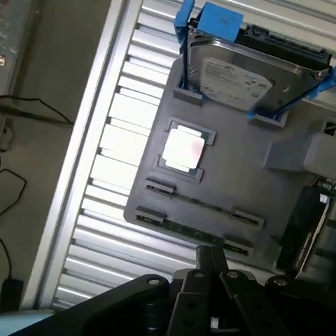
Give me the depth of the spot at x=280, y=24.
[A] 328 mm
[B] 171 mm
A
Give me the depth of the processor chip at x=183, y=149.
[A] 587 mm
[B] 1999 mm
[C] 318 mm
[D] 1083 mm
C
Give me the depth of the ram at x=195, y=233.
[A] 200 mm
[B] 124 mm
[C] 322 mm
C
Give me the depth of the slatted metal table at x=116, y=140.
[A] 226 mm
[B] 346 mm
B
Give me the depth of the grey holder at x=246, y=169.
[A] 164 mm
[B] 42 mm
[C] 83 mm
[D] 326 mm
D
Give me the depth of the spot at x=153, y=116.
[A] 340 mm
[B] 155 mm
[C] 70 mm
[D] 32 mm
A
